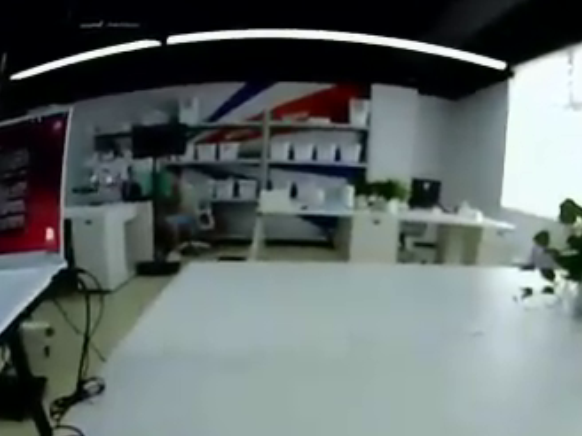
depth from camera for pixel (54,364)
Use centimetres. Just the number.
191.6
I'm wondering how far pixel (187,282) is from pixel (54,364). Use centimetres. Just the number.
165.5
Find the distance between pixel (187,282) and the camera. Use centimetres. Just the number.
103.2
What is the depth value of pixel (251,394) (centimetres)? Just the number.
48.9
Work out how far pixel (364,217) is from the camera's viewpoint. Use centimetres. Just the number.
301.4
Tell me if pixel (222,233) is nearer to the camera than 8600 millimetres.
yes
